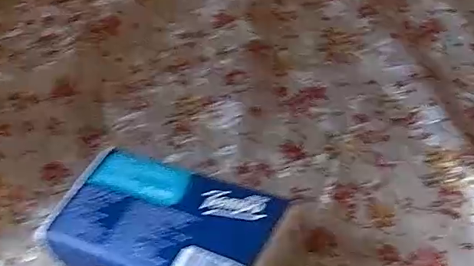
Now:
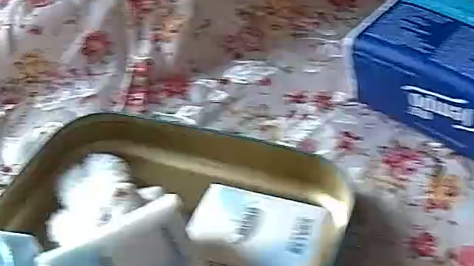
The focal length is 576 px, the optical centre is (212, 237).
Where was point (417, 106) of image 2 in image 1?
out of view
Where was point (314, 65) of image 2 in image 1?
[32, 252]
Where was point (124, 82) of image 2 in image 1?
out of view
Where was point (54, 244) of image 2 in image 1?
out of view
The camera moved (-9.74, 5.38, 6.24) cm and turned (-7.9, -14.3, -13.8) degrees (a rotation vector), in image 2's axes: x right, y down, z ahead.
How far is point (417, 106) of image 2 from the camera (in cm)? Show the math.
Same point in image 1: out of view, so can't triangulate
Depth ≈ 33.1 cm
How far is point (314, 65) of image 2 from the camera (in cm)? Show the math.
Same point in image 1: (32, 252)
Lens distortion: too large to triangulate
Depth ≈ 40.6 cm
